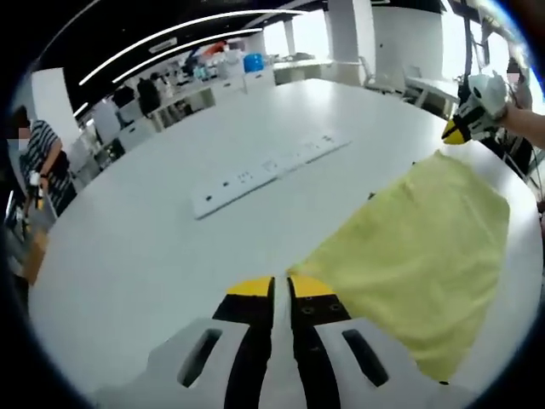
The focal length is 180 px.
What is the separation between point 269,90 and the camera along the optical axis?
0.705 m

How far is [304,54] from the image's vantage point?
137.57 inches

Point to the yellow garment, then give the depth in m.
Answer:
[417, 248], 0.142 m

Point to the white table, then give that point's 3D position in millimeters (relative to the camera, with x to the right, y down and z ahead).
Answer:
(153, 248), at (-176, 67, 201)

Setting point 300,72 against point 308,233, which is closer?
point 308,233

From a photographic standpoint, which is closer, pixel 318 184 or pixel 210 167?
pixel 318 184

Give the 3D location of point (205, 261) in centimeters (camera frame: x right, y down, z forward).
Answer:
(-8.2, 6.7, 18.1)

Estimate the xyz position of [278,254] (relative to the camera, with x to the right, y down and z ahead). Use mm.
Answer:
(-1, 54, 177)

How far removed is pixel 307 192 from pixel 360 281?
131mm

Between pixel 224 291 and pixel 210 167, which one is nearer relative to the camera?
pixel 224 291

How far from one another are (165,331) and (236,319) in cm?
14.1

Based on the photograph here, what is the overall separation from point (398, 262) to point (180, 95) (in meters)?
2.593

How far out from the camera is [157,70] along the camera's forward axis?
3.366 m

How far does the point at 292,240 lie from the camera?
185mm

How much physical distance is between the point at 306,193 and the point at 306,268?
103 mm

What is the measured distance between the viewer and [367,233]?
6.55 inches

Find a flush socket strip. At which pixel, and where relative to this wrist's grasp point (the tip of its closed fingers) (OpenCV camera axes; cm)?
(272, 169), offset (-0.9, -9.9, 15.2)

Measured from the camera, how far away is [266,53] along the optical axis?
158.95 inches

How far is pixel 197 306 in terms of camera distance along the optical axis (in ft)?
0.473

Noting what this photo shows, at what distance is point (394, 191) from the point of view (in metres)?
0.197
